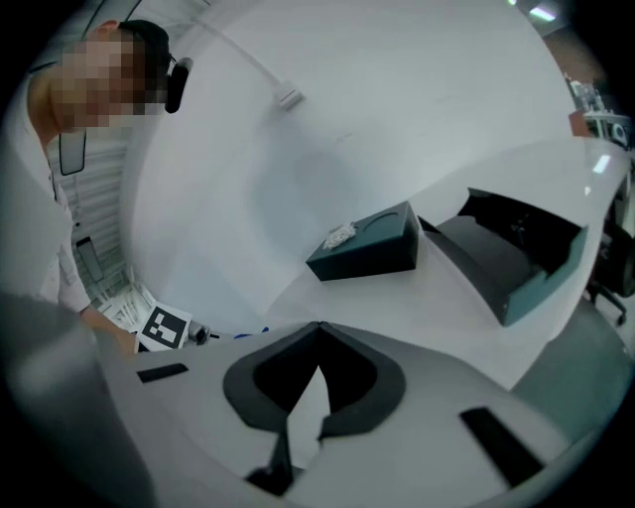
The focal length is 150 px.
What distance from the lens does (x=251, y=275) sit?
2.659 feet

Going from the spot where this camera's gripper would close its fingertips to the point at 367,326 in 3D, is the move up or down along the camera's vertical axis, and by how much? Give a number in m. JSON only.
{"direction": "down", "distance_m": 0.053}

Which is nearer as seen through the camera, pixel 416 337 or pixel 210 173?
pixel 416 337

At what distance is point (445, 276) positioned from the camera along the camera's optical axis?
0.17 meters

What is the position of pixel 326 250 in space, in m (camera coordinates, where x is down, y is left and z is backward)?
(-0.001, -0.019, -0.342)

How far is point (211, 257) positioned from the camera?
0.82 m

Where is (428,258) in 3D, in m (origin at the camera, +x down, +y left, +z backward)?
(0.013, -0.180, -0.215)

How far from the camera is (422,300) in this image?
0.17m

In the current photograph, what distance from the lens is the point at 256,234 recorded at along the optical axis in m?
0.69

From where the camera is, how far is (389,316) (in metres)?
0.18

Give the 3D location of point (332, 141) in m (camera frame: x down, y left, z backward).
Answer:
(-0.391, -0.051, -0.466)

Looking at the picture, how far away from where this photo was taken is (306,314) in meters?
0.31

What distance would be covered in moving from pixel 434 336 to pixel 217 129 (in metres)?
0.94

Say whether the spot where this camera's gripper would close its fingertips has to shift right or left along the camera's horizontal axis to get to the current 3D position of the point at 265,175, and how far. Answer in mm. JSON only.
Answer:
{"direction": "left", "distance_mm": 212}

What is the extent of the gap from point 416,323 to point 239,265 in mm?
862

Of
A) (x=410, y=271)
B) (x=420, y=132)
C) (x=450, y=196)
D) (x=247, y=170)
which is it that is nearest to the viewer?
(x=410, y=271)

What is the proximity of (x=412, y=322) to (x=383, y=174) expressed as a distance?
50.7 centimetres

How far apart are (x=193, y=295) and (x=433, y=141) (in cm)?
184.5

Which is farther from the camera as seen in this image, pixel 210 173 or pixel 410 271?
pixel 210 173

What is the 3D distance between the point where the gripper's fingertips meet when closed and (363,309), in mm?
146

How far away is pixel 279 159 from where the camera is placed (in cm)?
52.3

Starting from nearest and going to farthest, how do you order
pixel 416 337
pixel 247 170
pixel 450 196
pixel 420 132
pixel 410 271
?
pixel 416 337, pixel 410 271, pixel 450 196, pixel 420 132, pixel 247 170

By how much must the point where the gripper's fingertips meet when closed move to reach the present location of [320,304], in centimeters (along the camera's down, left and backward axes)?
(6.0, -1.2, -20.0)

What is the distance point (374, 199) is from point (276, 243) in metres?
0.47

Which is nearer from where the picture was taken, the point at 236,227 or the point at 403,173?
the point at 403,173

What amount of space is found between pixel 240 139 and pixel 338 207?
0.51 meters

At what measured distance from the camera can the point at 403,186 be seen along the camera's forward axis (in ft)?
1.59
